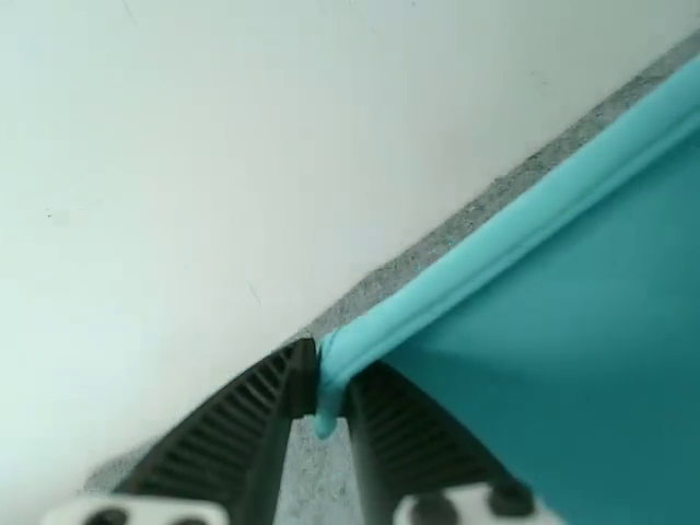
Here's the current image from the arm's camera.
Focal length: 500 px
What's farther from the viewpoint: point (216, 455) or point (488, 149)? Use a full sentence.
Between point (216, 455) and point (488, 149), the object deeper in the scene is point (488, 149).
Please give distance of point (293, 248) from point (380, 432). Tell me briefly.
Straight-line distance, point (293, 248) to point (380, 432): 26.6 cm.
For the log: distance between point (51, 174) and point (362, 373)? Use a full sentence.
distance from point (51, 174) to point (362, 373) is roughly 28.2 cm
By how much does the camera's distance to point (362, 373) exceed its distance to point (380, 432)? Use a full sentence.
Relative to point (380, 432), point (362, 373) is further back by 2.2 cm.
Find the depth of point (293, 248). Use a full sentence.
Looking through the camera, point (293, 248) is about 35.6 cm away.
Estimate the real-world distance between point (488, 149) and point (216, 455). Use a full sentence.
Measured point to point, point (488, 149) and point (216, 455) are 27.3 cm apart.
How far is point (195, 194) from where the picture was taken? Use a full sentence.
Relative to the camera, point (195, 194) sits at a depth of 34.0 cm.
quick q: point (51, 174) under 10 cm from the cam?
no
